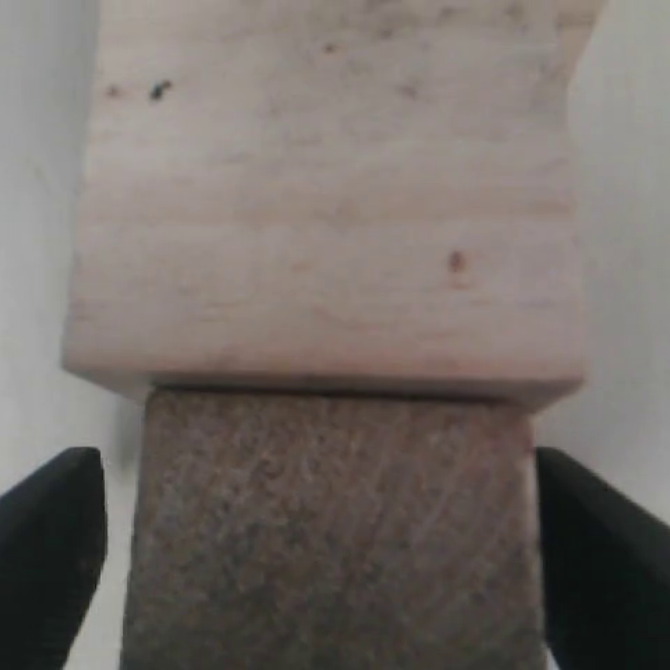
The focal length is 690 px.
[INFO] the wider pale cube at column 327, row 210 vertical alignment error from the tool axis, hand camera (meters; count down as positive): -0.06
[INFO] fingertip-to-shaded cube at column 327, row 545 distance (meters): 0.05
